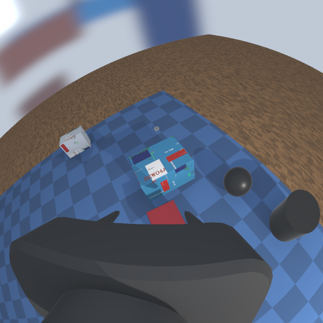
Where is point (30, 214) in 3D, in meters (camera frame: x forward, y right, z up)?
(0.266, -0.299, -0.122)

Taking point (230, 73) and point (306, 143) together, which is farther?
point (230, 73)

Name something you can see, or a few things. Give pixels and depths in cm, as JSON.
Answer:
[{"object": "nut", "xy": [156, 128], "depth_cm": 33.8}, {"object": "block", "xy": [165, 214], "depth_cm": 18.6}, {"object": "cylinder", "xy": [295, 216], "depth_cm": 13.2}, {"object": "box", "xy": [163, 167], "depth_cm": 21.4}, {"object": "ball", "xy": [237, 182], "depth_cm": 19.0}]

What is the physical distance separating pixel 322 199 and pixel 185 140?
132.0 cm

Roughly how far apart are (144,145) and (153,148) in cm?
8.3

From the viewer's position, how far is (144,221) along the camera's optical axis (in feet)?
0.734

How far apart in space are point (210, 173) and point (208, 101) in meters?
1.637

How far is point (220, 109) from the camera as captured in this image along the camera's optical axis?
153.6 centimetres

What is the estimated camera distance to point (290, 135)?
3.838 ft

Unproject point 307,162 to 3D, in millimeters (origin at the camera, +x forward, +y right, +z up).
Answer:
(971, 1248, -7)

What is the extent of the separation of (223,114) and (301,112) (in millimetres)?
1053

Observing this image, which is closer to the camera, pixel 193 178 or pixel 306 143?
pixel 193 178

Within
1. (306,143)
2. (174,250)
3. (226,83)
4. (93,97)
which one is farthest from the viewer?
(93,97)

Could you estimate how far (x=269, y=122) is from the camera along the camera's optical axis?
1.311 m

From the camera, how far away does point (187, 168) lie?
0.720 ft

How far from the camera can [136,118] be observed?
1.244 feet

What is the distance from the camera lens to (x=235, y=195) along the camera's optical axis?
200 millimetres

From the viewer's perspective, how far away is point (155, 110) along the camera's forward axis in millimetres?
383
